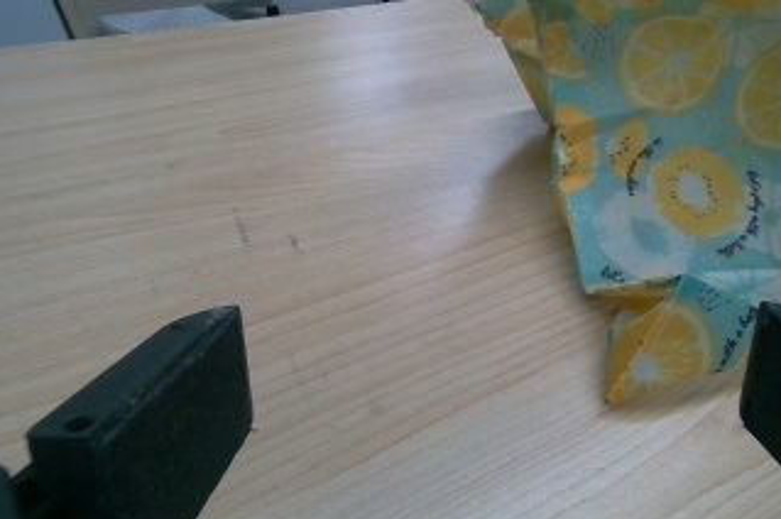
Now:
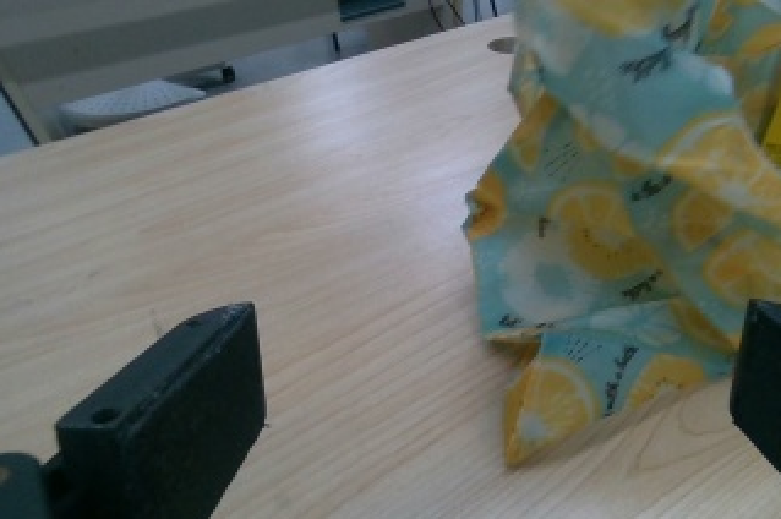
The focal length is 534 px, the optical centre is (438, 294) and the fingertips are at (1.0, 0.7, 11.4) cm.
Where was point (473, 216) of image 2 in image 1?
[563, 168]
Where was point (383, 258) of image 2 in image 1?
[473, 191]
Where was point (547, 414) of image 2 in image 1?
[663, 359]
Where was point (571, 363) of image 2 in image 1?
[700, 311]
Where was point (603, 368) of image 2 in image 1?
[727, 323]
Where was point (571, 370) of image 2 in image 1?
[698, 319]
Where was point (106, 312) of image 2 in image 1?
[187, 203]
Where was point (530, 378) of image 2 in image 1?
[656, 318]
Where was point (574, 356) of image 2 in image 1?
[703, 305]
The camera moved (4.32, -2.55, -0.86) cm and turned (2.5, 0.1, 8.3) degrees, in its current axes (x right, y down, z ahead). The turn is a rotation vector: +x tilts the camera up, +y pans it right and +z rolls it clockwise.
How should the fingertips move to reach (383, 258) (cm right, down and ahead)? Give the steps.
Same point in image 1: (473, 191)
Lens distortion: small
Corrected for the turn = (473, 191) rotated by (-2.5, -0.1, -8.3) degrees = (458, 211)
Parallax in x = 458 - 383 = 75 px
Pixels from centre = 458 - 438 = 20 px
Depth = (focal length × move right - pixels from centre × move ahead) / parallax = (534 × 4.32 - 20 × (-0.86)) / 75 = (2306.88 - (-17.2)) / 75 = 2324.08 / 75 = 31.0 cm
Right of the camera = (x - centre x) × depth / focal length = (383 - 438) × 31.0 / 534 = -3.2 cm
Down from the camera = (y - centre y) × depth / focal length = (258 - 294) × 31.0 / 534 = -2.1 cm
From the fingertips = (right, down, depth) - fingertips = (-3.2, -2.1, 31.0) - (1.0, 0.7, 11.4) = (-4.2, -2.8, 19.6) cm
Between the fingers? no
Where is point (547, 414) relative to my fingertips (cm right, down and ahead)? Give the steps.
Same point in image 1: (663, 359)
Lens distortion: small
Corrected for the turn = (663, 359) rotated by (-2.5, -0.1, -8.3) degrees = (672, 349)
Parallax in x = 672 - 547 = 125 px
Pixels from centre = 672 - 438 = 234 px
Depth = (focal length × move right - pixels from centre × move ahead) / parallax = (534 × 4.32 - 234 × (-0.86)) / 125 = (2306.88 - (-201.24)) / 125 = 2508.12 / 125 = 20.1 cm
Right of the camera = (x - centre x) × depth / focal length = (547 - 438) × 20.1 / 534 = 4.1 cm
Down from the camera = (y - centre y) × depth / focal length = (414 - 294) × 20.1 / 534 = 4.5 cm
From the fingertips = (right, down, depth) - fingertips = (4.1, 4.5, 20.1) - (1.0, 0.7, 11.4) = (3.1, 3.8, 8.7) cm
Between the fingers? no
